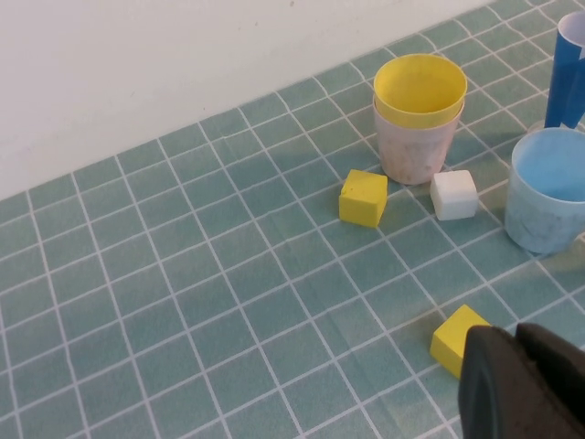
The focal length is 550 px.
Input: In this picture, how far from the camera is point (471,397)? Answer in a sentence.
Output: The z-distance from the camera to point (471,397) is 108 millimetres.
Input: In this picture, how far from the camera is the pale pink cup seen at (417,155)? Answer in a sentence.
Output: The z-distance from the camera to the pale pink cup seen at (417,155) is 500 millimetres.
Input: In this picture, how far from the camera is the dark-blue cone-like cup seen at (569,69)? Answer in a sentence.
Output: The z-distance from the camera to the dark-blue cone-like cup seen at (569,69) is 472 millimetres.
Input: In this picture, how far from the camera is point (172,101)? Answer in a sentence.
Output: The z-distance from the camera to point (172,101) is 609 millimetres.
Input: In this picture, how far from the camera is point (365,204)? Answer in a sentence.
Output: The z-distance from the camera to point (365,204) is 494 millimetres.
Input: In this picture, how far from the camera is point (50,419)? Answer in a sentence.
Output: The z-distance from the camera to point (50,419) is 439 millimetres.
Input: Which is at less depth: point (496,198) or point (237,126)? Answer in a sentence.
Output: For point (496,198) versus point (237,126), closer to the camera is point (496,198).
